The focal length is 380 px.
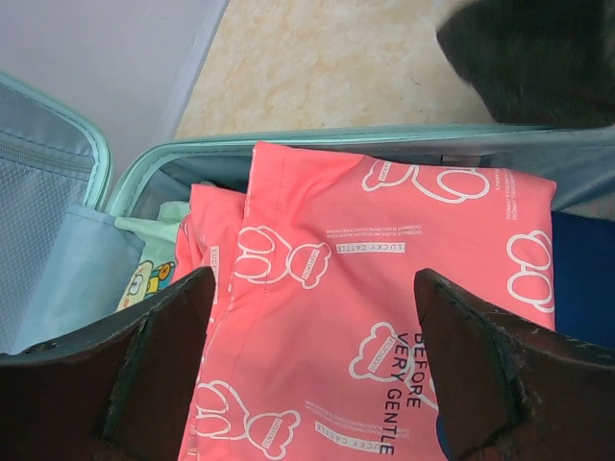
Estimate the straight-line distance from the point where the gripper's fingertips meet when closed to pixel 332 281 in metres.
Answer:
0.07

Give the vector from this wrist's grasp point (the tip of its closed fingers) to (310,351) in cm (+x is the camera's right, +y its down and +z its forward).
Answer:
(-0.2, 4.9, 6.4)

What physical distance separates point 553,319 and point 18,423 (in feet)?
0.66

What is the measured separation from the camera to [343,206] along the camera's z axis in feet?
0.72

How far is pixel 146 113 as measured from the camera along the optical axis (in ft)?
1.78

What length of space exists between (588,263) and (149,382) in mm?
226

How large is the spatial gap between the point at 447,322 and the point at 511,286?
0.09 metres

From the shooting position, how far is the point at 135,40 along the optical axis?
20.54 inches

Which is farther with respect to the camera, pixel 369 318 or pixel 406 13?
pixel 406 13

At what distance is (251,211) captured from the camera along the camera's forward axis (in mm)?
246

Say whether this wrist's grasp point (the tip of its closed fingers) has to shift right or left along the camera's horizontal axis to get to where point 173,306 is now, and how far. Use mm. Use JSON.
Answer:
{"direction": "left", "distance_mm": 41}

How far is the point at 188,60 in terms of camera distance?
590mm

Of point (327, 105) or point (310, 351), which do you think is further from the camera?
point (327, 105)

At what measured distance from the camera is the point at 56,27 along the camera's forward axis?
0.44 m

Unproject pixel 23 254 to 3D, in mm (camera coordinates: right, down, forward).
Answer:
(-248, 20, 319)

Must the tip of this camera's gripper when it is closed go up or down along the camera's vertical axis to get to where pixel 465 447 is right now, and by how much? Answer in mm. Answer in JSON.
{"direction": "down", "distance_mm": 39}

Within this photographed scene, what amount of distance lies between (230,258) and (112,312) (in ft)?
0.55

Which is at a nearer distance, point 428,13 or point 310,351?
point 310,351

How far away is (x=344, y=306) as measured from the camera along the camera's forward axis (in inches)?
8.37

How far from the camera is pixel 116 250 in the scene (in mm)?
339

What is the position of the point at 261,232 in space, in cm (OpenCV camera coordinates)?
(-3.2, 0.1, 24.2)

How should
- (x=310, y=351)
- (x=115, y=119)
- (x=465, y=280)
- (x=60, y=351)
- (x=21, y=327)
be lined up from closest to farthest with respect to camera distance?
(x=60, y=351) → (x=465, y=280) → (x=310, y=351) → (x=21, y=327) → (x=115, y=119)

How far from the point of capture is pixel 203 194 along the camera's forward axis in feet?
0.85

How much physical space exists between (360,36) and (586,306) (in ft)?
1.26

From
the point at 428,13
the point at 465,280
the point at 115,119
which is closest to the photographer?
the point at 465,280

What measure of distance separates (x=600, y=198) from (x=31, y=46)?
56.2cm

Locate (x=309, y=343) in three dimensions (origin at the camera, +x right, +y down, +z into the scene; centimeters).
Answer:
(-0.1, 6.4, 21.5)
